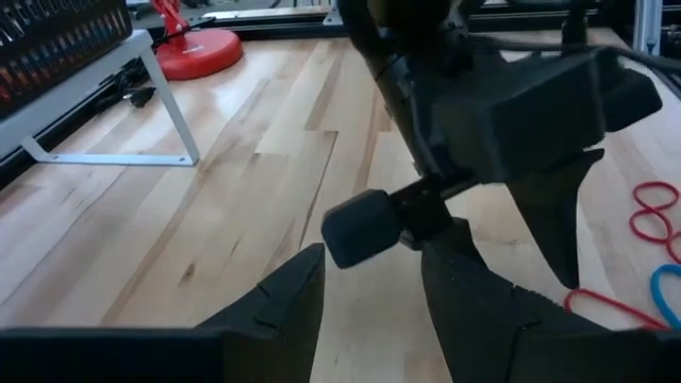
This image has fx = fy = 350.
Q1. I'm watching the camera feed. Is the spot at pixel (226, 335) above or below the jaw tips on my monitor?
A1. below

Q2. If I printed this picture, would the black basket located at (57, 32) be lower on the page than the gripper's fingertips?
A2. no

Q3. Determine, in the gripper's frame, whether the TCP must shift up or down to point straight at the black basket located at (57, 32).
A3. up

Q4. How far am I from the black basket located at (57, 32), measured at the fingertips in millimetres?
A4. 245 mm

